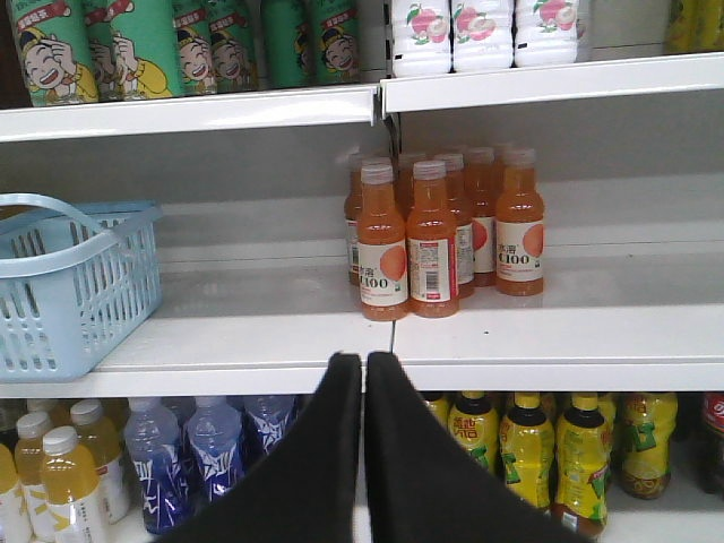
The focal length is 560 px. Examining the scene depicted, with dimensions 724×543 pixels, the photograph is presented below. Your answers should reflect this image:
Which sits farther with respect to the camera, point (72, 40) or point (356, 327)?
point (356, 327)

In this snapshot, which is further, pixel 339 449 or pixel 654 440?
pixel 654 440

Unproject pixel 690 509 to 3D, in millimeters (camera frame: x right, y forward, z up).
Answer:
(445, 765, -343)

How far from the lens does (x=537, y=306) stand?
0.730 m

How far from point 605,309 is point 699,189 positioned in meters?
0.307

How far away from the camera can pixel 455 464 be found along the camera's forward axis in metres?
0.076

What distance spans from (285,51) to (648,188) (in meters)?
0.584

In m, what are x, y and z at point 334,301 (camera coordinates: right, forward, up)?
(-0.040, 0.802, -0.064)

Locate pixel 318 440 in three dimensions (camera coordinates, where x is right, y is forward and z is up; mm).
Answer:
(-6, 82, -27)

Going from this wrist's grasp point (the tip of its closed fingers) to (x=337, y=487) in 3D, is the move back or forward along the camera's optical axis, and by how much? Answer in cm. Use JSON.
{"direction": "back", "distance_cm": 5.1}

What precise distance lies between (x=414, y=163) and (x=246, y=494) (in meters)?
0.721

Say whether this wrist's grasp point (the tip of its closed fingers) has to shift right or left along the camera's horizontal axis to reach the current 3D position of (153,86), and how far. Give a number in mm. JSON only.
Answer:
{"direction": "left", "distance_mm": 218}

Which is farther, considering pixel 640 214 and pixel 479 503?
pixel 640 214

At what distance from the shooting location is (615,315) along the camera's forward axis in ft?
2.263

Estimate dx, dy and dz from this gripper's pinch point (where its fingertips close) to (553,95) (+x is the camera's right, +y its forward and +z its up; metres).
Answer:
(0.170, 0.379, 0.174)

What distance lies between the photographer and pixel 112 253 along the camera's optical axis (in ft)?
2.232

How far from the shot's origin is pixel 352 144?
35.39 inches

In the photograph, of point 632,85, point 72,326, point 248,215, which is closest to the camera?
point 632,85

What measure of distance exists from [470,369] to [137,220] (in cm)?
46.4

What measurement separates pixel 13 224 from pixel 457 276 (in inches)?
23.50

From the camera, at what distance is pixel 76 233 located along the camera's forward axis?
0.831 meters

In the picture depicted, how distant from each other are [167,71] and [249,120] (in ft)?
0.408

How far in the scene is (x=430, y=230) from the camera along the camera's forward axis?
2.252 feet

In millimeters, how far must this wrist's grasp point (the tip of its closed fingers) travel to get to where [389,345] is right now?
545

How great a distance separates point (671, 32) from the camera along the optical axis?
0.766 metres

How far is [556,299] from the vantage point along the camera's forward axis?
74.8 centimetres

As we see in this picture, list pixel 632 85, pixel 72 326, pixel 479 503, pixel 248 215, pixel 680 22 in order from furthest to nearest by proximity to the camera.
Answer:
pixel 248 215, pixel 680 22, pixel 72 326, pixel 632 85, pixel 479 503
